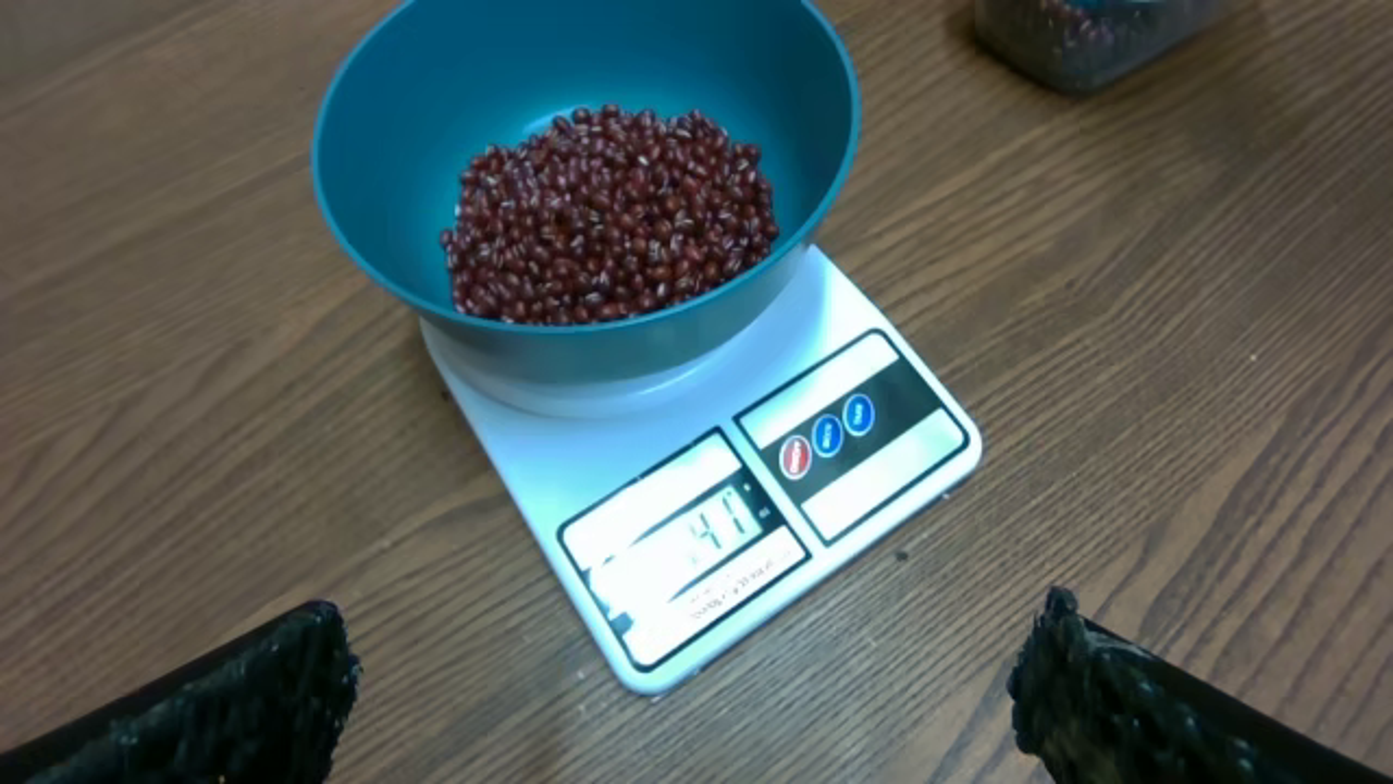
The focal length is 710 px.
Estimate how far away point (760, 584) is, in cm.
23.3
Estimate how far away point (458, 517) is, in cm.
26.4
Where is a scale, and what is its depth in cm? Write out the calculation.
Pixel: (708, 478)
Edge pixels: (526, 518), (873, 306)
Size in pixels = √((873 − 526)² + (518 − 306)²) = 407 px
True size ≈ 15.1 cm
Depth = focal length × true size / size in pixels = 710 × 15.1 / 407 = 26.3 cm
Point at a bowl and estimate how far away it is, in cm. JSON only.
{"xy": [462, 75], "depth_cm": 26.4}
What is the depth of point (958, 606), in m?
0.243
